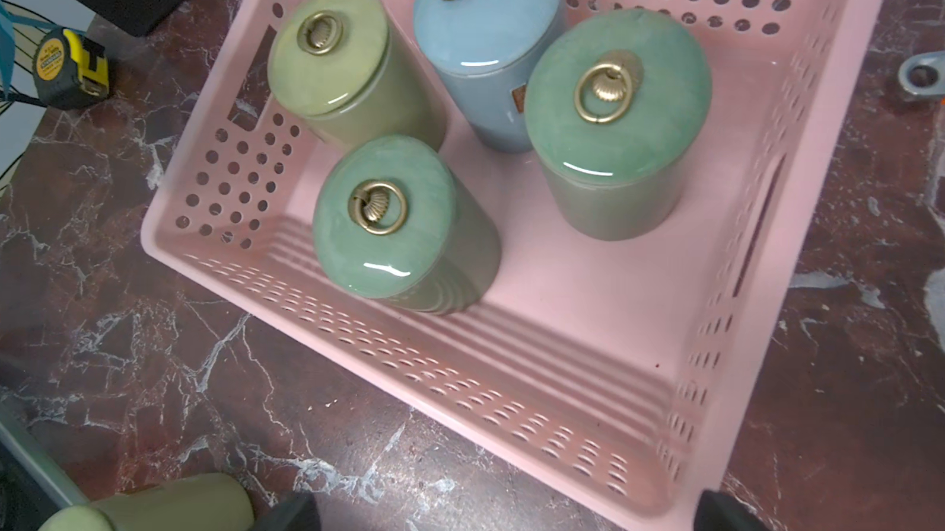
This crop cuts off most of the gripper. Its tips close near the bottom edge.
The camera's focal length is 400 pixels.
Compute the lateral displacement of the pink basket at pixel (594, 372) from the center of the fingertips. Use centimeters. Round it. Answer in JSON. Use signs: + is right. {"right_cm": 5}
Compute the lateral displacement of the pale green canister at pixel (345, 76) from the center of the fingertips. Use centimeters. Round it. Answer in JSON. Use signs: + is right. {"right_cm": -9}
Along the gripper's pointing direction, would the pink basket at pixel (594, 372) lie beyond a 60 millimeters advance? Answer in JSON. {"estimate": true}
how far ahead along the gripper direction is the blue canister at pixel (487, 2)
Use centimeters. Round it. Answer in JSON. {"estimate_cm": 17}
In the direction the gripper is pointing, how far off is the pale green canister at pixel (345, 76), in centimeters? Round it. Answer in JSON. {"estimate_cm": 17}
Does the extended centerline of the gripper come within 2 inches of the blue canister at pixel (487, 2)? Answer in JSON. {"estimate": false}
